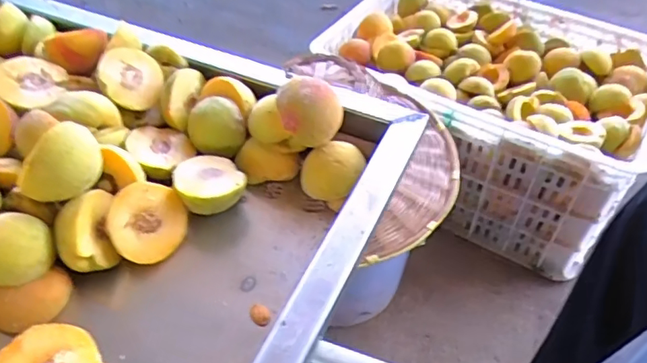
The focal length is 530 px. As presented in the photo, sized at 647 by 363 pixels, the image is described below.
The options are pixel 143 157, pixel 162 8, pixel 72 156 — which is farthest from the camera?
pixel 162 8

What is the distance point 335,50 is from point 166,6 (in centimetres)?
73.4

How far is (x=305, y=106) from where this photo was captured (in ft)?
1.455

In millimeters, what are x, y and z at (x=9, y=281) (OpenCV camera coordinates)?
(-221, 71, 375)

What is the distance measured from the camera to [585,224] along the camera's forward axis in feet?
2.671

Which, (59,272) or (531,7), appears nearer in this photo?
(59,272)

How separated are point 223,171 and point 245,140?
43mm

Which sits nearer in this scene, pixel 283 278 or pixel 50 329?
pixel 50 329

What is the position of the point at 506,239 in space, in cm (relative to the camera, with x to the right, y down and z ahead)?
(31.9, 10.1, 93.1)

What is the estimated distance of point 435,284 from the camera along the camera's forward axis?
915mm

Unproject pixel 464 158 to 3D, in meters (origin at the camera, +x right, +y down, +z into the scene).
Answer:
(0.228, -0.038, 0.868)

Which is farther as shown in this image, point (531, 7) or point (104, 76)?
point (531, 7)

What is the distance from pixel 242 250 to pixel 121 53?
218 millimetres

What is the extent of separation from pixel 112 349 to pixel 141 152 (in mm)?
172

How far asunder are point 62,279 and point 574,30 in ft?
3.291

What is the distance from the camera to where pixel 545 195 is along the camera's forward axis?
0.818 m

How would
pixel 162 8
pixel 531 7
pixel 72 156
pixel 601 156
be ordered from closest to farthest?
pixel 72 156
pixel 601 156
pixel 531 7
pixel 162 8

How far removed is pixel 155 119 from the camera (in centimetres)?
51.8

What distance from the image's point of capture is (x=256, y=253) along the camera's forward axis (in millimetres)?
440

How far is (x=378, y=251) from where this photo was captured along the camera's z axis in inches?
24.66

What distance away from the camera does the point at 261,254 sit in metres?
0.439

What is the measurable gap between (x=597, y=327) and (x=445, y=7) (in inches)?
32.64

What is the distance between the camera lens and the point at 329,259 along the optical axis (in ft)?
1.226
